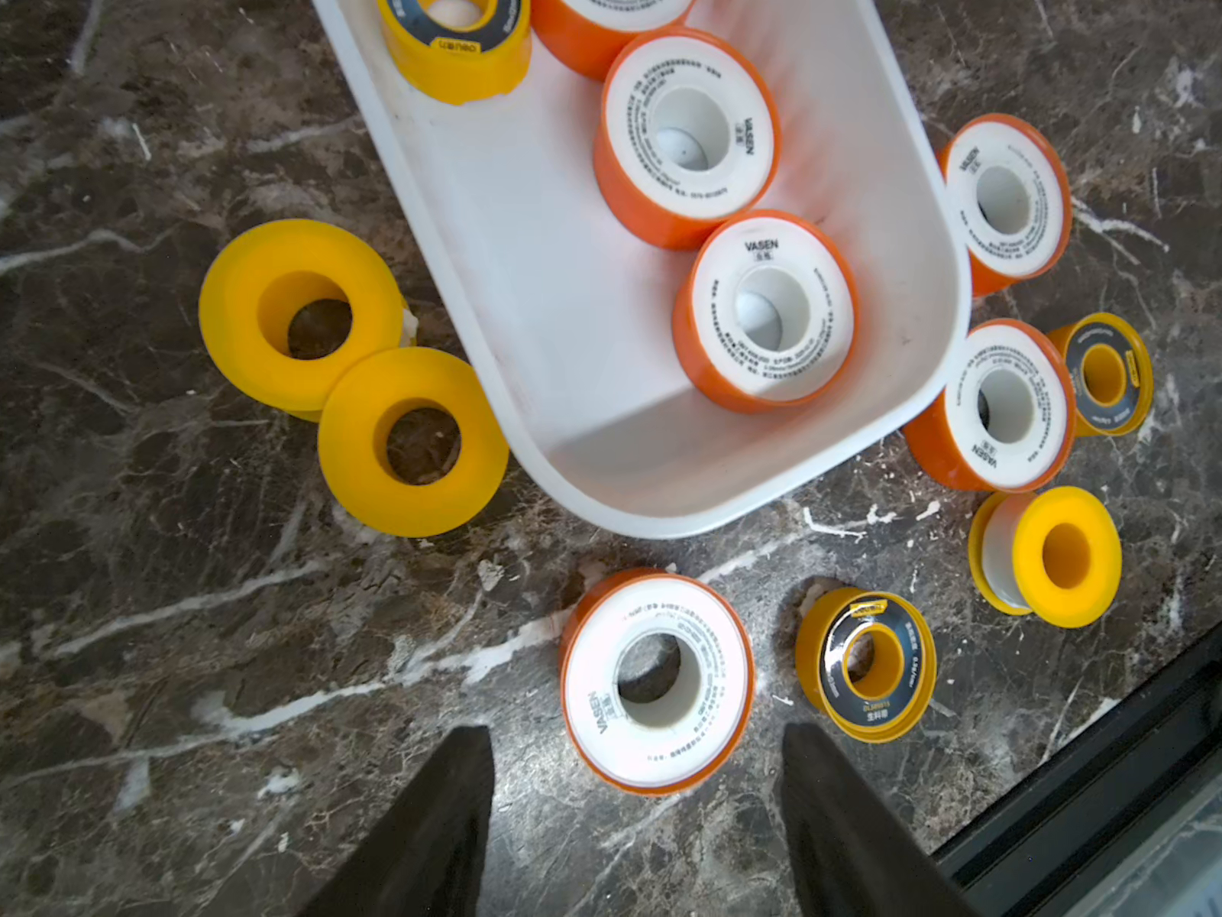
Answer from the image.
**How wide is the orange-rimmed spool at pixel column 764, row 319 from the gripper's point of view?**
7.1 centimeters

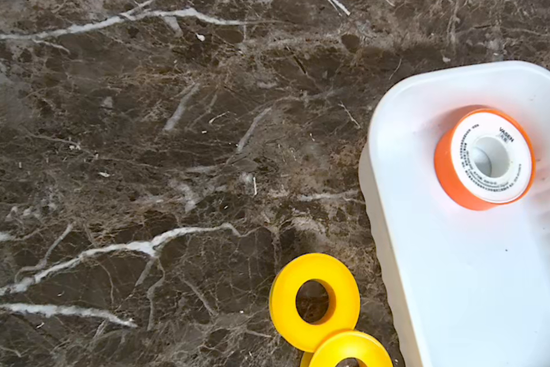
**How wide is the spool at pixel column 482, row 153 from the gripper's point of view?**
7.0 centimeters

